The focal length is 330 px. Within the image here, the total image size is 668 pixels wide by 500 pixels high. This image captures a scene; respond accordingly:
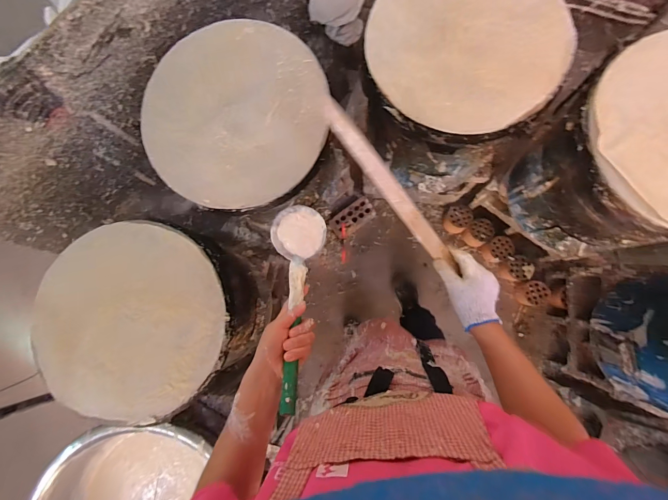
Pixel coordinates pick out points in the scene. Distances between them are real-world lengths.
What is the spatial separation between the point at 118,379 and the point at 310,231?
437 millimetres

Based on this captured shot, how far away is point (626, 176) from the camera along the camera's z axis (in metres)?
0.573

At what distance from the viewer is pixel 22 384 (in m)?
0.893

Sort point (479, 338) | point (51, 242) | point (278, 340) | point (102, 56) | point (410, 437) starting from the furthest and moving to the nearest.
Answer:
point (51, 242)
point (102, 56)
point (479, 338)
point (278, 340)
point (410, 437)

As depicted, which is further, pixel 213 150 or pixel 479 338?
pixel 213 150

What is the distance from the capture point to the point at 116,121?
847 mm

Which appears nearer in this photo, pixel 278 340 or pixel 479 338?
pixel 278 340

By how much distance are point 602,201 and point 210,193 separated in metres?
0.731

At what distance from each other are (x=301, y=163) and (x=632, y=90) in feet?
2.016

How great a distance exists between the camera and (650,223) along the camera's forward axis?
579mm

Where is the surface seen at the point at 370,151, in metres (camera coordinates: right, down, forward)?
(0.060, -0.159, 0.528)

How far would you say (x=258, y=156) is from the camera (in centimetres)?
63.0

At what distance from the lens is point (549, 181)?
2.497 feet

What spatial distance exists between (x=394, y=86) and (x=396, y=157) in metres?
0.242

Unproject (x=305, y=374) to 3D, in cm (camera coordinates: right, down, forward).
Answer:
(-11.3, 50.0, 130.9)

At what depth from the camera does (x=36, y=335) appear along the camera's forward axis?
59.6 cm

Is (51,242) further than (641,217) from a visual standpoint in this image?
Yes

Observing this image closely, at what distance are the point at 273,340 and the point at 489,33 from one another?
668mm

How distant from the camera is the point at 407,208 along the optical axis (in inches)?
21.21

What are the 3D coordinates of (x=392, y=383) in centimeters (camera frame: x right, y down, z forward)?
(8.9, 20.5, 50.2)

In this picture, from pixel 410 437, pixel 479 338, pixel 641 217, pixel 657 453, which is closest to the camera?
pixel 410 437

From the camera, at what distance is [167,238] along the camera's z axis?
61.9cm

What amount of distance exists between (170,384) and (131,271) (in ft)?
0.722
